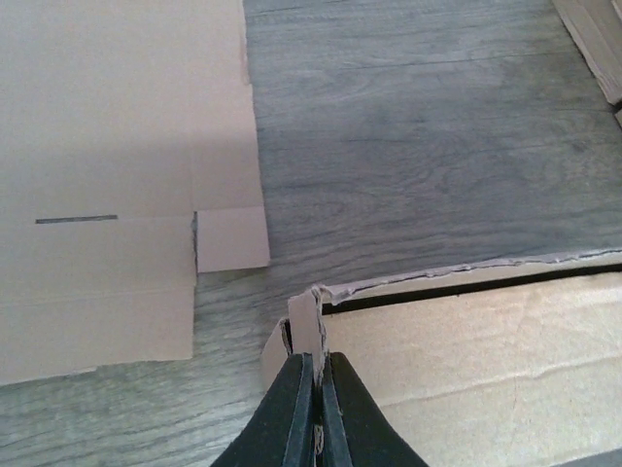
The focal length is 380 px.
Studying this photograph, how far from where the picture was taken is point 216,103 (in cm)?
35.9

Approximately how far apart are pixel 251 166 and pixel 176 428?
21.7 cm

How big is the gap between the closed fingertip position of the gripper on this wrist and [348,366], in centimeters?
1.6

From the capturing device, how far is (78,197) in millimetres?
307

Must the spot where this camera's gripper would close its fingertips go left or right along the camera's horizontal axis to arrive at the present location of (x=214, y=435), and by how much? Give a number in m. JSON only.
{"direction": "left", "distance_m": 0.072}

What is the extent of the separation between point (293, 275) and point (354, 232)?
6.9 centimetres

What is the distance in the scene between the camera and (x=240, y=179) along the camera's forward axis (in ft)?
1.11

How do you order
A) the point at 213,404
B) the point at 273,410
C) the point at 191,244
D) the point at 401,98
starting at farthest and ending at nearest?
the point at 401,98
the point at 191,244
the point at 213,404
the point at 273,410

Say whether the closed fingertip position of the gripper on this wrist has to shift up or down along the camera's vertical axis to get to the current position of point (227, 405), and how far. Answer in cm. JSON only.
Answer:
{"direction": "down", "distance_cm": 8.9}

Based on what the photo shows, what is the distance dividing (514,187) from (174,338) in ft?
1.15

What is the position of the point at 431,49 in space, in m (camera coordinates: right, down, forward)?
(0.136, -0.218, 0.439)

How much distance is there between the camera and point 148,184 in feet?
1.05

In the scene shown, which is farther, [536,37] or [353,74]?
[536,37]

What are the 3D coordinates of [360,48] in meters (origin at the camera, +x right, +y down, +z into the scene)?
(0.050, -0.209, 0.419)

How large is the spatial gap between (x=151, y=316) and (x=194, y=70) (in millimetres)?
237

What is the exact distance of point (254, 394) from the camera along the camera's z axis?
0.28 metres

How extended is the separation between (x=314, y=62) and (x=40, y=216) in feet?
0.96

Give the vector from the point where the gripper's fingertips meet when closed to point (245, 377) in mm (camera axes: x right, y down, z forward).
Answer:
(-53, 71, 191)

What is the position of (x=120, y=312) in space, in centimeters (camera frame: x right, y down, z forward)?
(-14.4, 5.6, 28.0)

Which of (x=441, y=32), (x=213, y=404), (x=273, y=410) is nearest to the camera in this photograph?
(x=273, y=410)

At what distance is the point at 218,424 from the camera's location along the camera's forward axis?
0.27 meters

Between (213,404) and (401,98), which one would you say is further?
(401,98)

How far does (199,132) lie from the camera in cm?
34.6

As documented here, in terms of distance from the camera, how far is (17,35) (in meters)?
0.35

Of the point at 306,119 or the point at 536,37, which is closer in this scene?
the point at 306,119

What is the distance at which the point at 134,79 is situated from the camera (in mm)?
353

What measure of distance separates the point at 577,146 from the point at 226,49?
0.40 m
